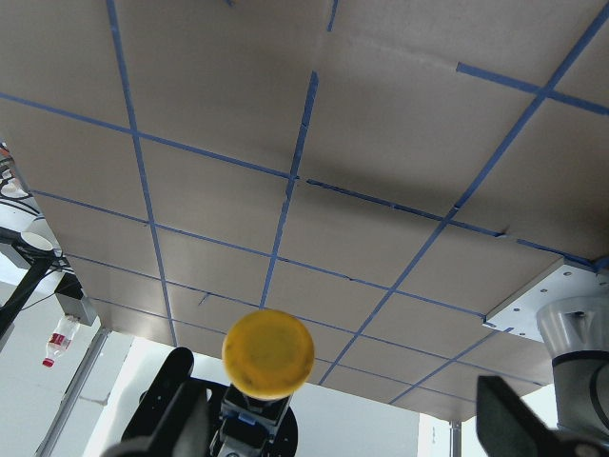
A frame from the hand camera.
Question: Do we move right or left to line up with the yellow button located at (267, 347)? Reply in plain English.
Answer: Left, no doubt.

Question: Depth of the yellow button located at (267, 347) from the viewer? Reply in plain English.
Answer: Approximately 183 mm.

